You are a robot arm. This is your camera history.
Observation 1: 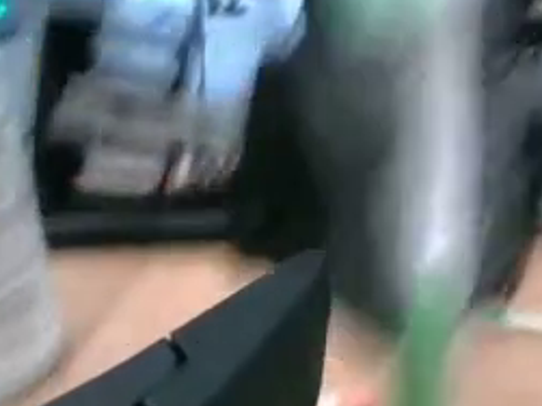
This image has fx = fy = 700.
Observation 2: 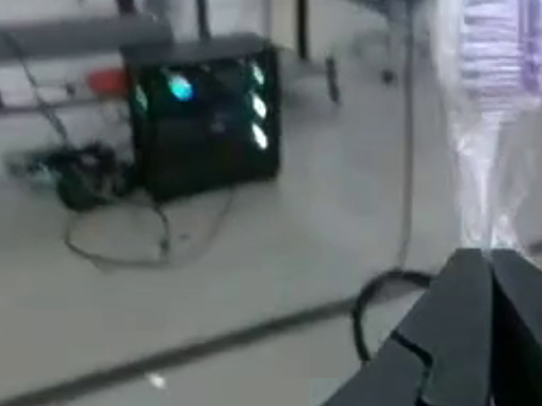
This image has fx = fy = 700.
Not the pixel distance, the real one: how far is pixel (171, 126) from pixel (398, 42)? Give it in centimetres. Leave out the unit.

181.1

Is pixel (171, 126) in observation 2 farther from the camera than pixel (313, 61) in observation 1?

Yes

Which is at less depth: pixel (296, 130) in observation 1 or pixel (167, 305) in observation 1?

pixel (296, 130) in observation 1

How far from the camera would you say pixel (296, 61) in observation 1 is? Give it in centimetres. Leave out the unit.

16.1

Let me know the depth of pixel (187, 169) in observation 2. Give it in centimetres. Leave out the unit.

240.7

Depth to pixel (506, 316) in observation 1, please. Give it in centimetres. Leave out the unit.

47.0

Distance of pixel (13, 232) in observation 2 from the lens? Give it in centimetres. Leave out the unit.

229.7

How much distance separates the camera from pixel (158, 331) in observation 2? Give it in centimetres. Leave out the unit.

182.4

